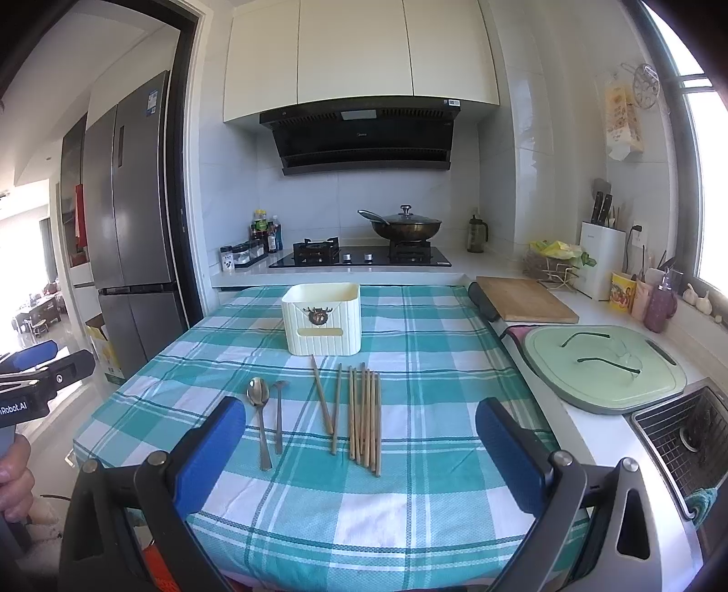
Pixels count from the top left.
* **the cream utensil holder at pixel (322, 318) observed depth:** 56 cm
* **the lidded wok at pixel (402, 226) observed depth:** 108 cm
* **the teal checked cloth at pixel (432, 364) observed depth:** 55 cm
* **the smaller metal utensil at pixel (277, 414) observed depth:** 41 cm
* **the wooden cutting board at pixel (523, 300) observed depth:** 63 cm
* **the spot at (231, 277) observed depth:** 106 cm
